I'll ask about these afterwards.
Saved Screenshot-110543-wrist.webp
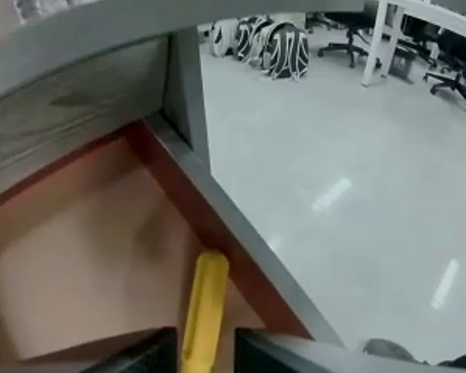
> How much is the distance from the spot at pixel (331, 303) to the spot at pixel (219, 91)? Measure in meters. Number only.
1.64
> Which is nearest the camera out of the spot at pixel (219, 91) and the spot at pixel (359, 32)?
spot at pixel (219, 91)
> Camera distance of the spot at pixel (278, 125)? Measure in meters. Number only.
1.45
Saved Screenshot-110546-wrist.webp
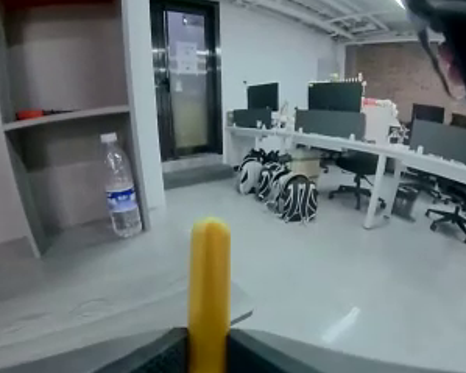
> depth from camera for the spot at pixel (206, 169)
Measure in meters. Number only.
3.53
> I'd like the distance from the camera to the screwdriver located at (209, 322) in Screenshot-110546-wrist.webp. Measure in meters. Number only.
0.09
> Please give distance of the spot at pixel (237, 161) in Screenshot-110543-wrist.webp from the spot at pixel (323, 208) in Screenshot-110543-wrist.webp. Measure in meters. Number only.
0.48
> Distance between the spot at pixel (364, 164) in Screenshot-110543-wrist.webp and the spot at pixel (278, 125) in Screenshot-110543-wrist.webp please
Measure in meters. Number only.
0.55
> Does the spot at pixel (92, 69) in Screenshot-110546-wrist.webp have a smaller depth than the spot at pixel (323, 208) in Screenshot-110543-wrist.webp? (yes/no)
yes
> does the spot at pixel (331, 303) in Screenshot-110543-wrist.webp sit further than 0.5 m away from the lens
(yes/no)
yes
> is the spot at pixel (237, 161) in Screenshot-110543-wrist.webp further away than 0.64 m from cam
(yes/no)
yes
